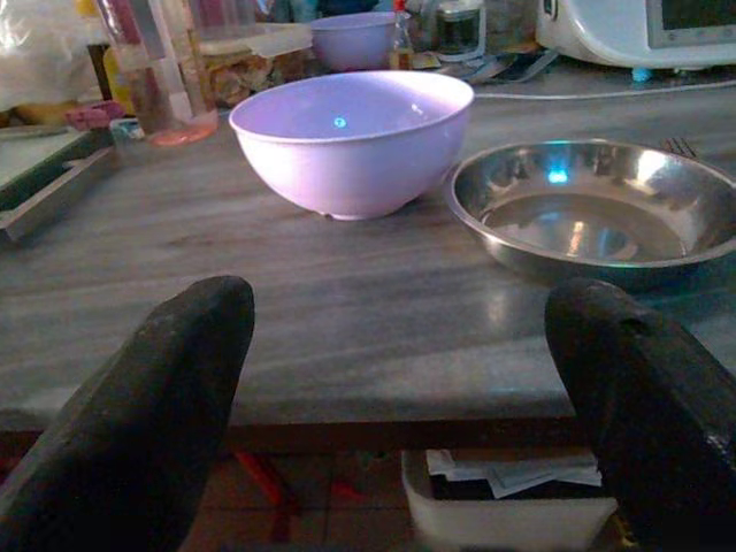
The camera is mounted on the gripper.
The photo places the surface at (489, 485) at a depth of sixty-eight centimetres.
From the look of it, the surface at (438, 483) is seventy-one centimetres from the camera.
The camera is separated from the surface at (21, 199) by thirty-eight centimetres.
The z-distance from the camera to the surface at (31, 225) is thirty-five centimetres.
The camera sees the surface at (331, 294) at a depth of twenty-five centimetres.
Seen from the camera, the surface at (545, 16) lies at a depth of fifty-nine centimetres.
The surface at (511, 225) has a depth from the camera of twenty-seven centimetres.
